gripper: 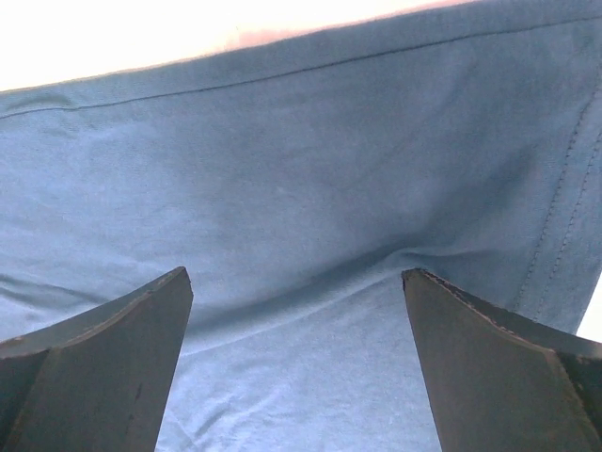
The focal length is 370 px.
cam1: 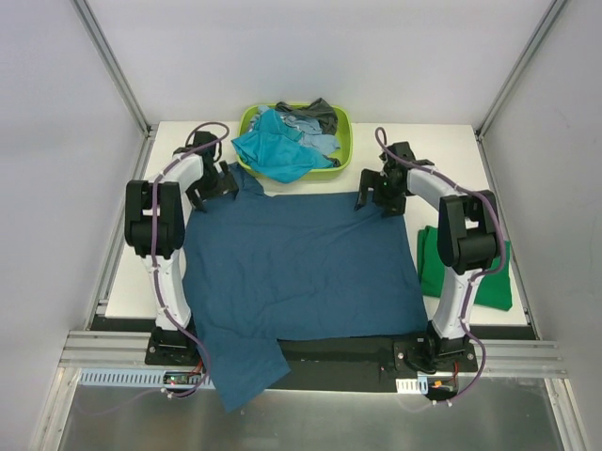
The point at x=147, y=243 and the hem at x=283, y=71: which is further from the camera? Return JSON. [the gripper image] {"answer": "point at x=147, y=243"}
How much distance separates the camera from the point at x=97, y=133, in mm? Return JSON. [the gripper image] {"answer_mm": 168}
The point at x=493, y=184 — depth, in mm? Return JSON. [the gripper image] {"answer_mm": 130}
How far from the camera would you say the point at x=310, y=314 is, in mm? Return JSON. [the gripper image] {"answer_mm": 182}
